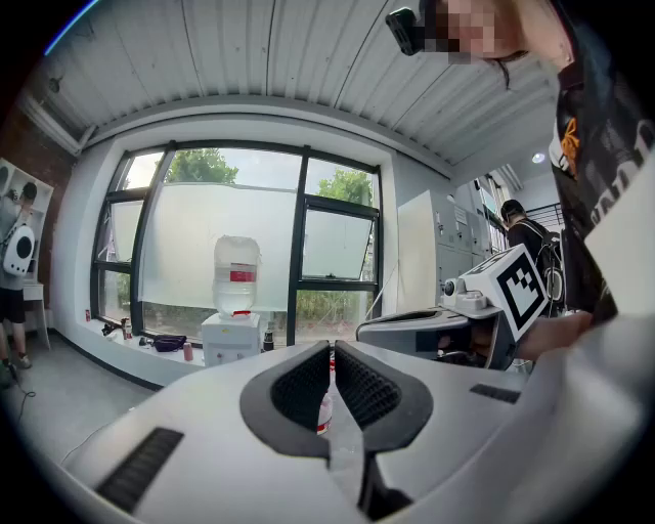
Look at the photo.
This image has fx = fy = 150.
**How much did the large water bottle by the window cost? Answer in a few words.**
Can't tell from the photo.

**Depth ordering question: the dispenser at (232, 337) in front of the surface at (295, 246) relative to the camera? Format: JSON**
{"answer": true}

**In three-dimensional space, how far apart are the dispenser at (232, 337) and the surface at (244, 233), in m? Format: JSON**
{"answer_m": 1.00}

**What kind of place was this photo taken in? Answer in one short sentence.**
It was taken indoors, in a room with a large window, a ribbed ceiling and a grey floor.

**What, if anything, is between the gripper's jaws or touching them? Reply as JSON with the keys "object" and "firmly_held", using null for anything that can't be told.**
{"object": "something red and white, seen through the gap between the jaws", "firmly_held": null}

